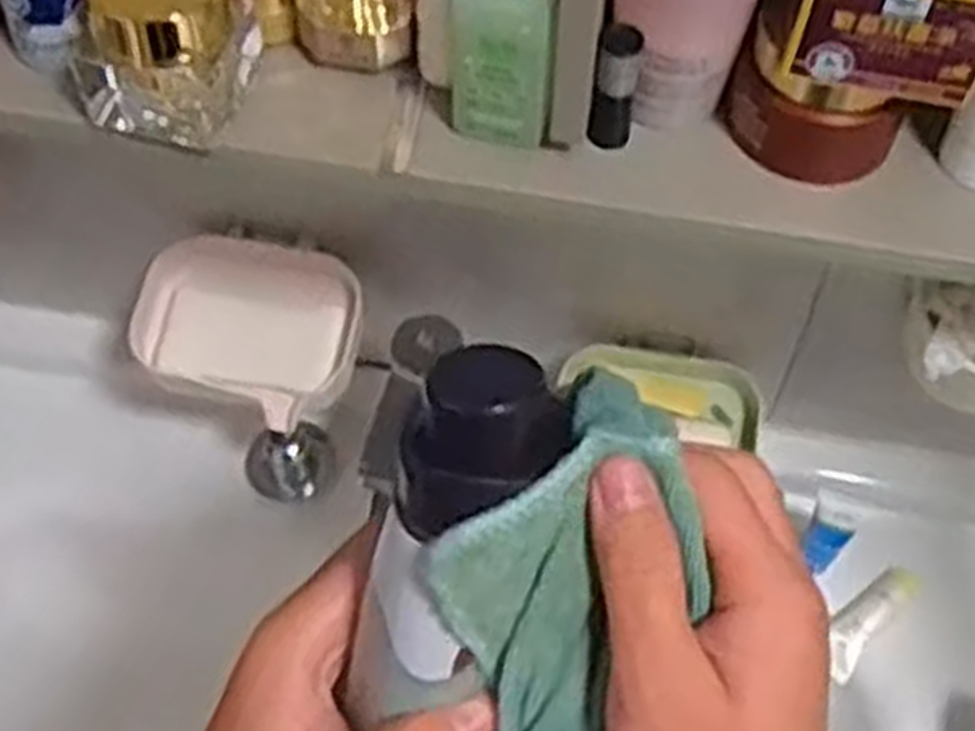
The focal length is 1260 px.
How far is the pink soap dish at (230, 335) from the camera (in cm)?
79.1
